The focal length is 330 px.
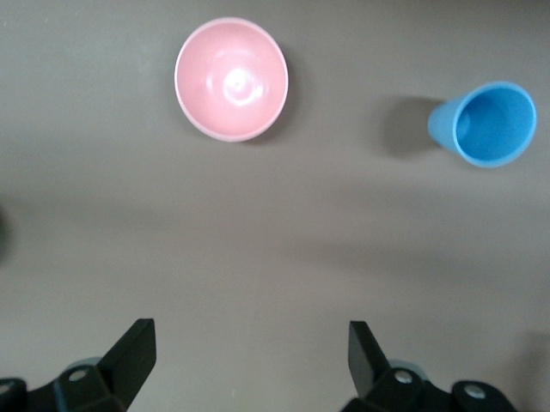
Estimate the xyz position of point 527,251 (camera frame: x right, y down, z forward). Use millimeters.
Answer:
(368, 66, 484)

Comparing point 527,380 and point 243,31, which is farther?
point 527,380

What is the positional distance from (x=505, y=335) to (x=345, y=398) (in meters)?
0.280

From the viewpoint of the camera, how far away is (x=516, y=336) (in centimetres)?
52.1

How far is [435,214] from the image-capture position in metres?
0.476

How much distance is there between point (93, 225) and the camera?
19.96 inches

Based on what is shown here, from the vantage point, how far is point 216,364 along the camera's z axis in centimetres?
56.3

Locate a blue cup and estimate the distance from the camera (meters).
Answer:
(485,124), 0.412 meters

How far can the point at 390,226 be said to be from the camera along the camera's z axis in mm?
484

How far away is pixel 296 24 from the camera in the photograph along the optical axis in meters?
0.420

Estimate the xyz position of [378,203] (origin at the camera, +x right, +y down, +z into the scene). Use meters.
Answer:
(0.145, -0.005, 0.476)

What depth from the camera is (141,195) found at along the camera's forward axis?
49.0cm

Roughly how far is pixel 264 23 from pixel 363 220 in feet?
0.973

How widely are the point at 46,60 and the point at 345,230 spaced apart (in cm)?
47.7

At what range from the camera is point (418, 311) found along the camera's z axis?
0.518 m

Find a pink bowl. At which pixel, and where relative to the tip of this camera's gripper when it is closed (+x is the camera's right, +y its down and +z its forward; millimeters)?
[231, 79], offset (-48, -226, 267)

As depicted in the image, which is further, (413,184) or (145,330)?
(413,184)

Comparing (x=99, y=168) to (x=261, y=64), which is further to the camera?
(x=99, y=168)

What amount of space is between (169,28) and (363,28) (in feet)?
0.819
